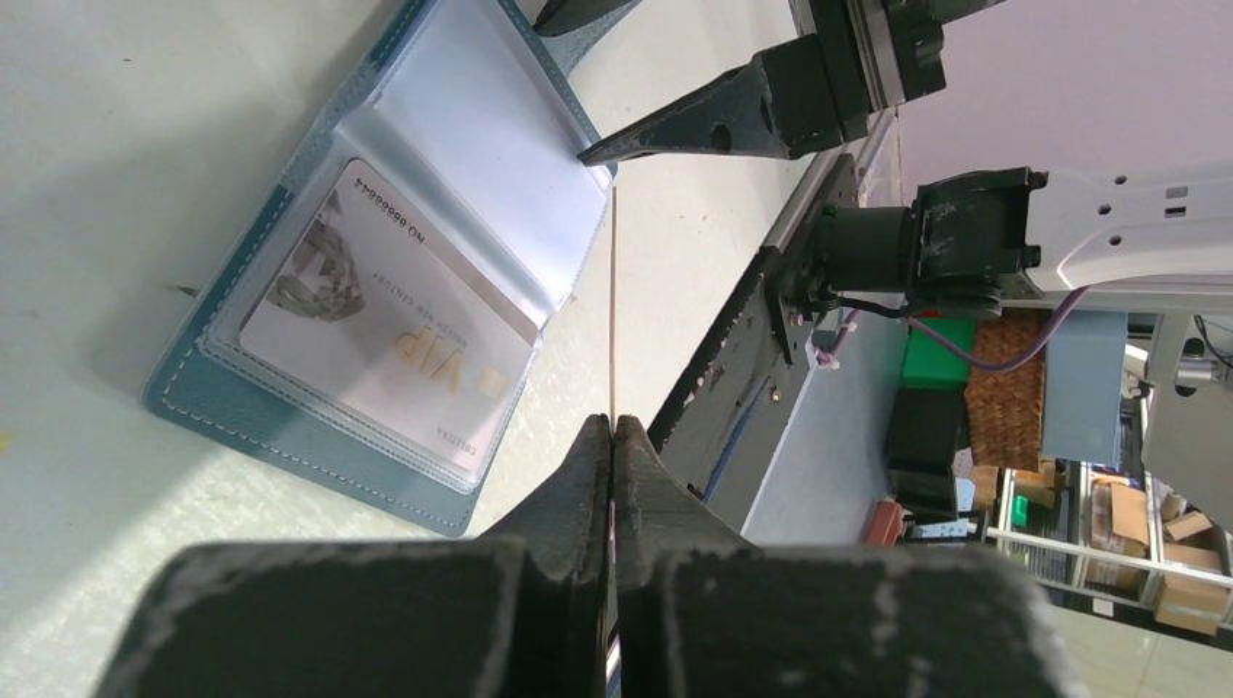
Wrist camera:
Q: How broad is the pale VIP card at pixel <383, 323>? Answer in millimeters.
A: roughly 54 mm
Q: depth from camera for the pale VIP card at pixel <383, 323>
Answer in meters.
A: Close to 0.167 m.
